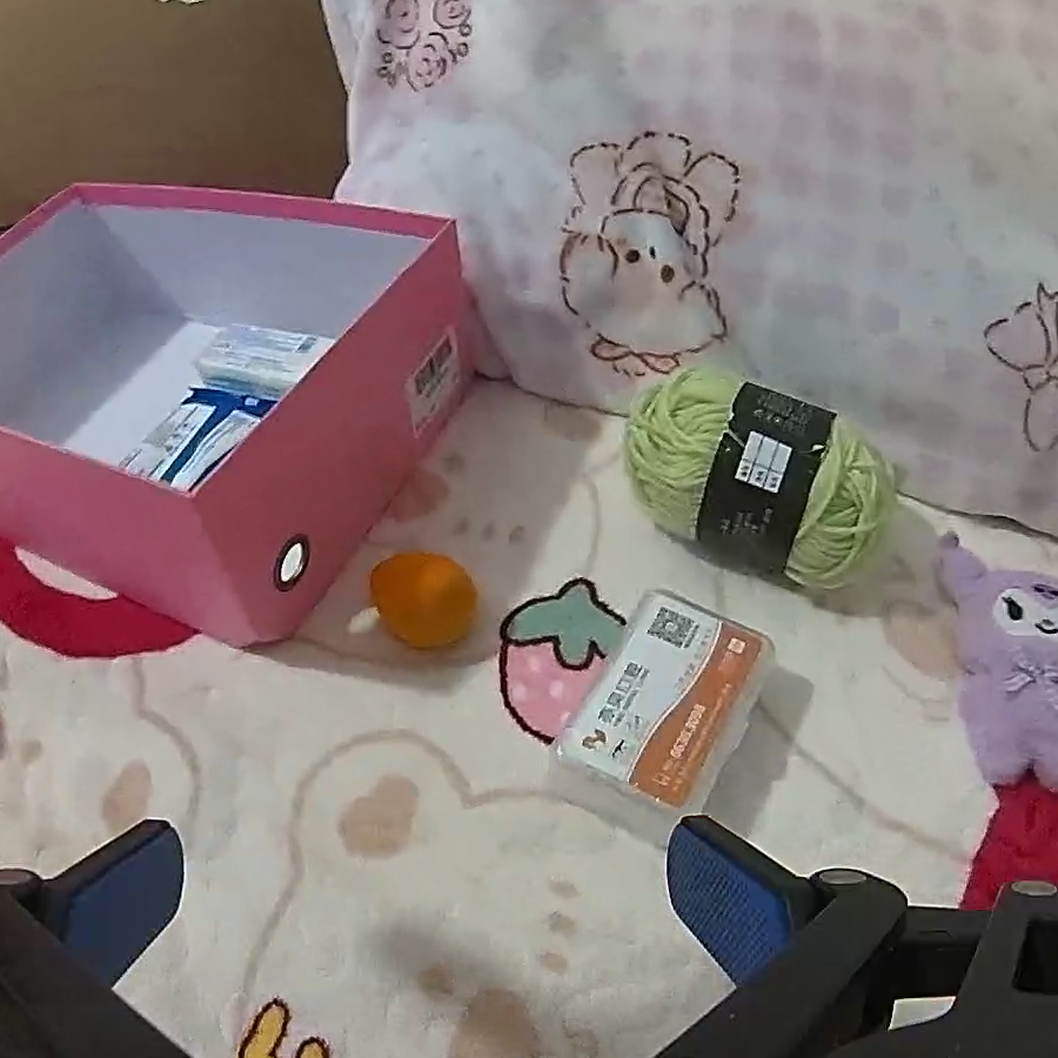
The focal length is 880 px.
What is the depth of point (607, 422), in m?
0.441
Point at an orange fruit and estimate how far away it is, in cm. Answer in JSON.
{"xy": [424, 598], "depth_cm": 35.8}
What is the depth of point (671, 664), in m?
0.322
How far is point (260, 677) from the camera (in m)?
0.382
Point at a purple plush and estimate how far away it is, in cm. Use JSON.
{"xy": [1030, 655], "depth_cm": 29.5}
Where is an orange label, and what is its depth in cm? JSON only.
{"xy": [677, 723], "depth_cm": 30.9}
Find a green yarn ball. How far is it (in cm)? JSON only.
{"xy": [765, 479], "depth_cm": 33.2}
